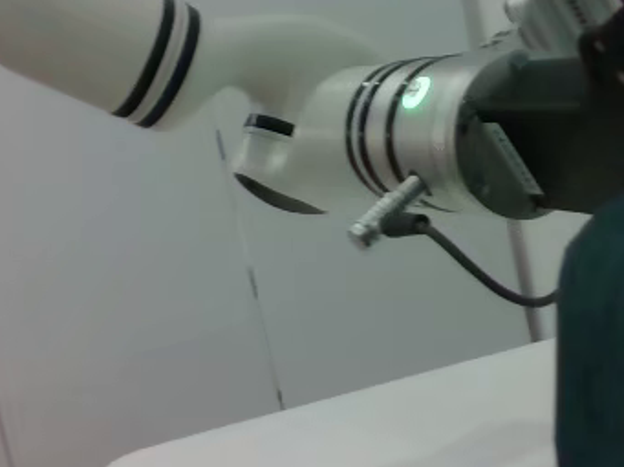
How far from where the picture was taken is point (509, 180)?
368 millimetres

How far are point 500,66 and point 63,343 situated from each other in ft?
3.895

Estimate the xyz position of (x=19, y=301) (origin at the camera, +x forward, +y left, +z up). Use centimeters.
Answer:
(145.3, 37.2, -8.6)

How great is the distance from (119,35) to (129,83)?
0.020m

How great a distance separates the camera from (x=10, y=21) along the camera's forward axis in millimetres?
435

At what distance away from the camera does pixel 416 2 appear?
1481 millimetres

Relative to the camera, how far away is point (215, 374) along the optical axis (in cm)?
150.4

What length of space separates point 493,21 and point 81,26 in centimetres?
106.4

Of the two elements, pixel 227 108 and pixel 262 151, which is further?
pixel 227 108

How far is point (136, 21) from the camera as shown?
1.481 ft

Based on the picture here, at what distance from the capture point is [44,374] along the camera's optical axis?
1.471m

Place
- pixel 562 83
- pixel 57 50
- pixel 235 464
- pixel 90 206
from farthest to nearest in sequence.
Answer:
pixel 90 206, pixel 235 464, pixel 57 50, pixel 562 83

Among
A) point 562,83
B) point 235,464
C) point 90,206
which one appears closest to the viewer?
point 562,83

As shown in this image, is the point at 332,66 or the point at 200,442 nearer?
the point at 332,66

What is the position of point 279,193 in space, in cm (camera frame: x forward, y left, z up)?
(48.2, 1.4, 1.8)

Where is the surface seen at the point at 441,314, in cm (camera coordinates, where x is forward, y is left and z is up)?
(154.2, -18.2, -11.3)

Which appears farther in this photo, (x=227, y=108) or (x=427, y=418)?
(x=227, y=108)

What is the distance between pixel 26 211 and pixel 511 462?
0.977 m

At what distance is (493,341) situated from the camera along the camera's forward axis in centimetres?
155.7

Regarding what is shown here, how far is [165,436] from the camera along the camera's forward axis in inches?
59.26

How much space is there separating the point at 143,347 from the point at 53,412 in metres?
0.141

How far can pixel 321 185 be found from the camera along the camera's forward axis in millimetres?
452

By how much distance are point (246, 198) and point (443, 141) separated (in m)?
1.114
